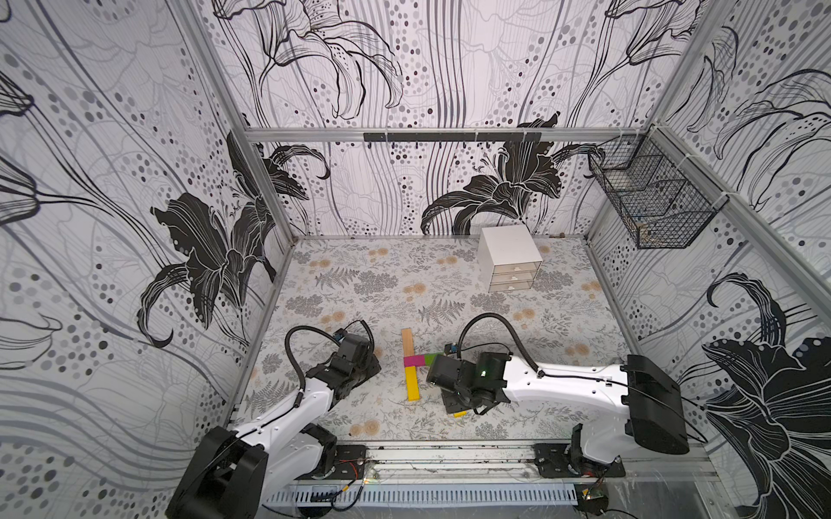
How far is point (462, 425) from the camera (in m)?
0.81
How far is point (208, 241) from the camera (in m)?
0.81
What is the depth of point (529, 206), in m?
1.18
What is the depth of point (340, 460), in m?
0.75
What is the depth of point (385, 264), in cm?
115.8
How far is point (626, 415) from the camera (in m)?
0.45
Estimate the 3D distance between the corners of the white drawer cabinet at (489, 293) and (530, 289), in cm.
14.9
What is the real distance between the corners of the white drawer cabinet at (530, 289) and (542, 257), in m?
0.14
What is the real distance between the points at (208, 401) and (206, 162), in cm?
61.6
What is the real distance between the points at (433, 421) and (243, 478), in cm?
49.9
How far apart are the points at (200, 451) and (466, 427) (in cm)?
58.1
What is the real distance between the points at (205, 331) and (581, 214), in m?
1.27
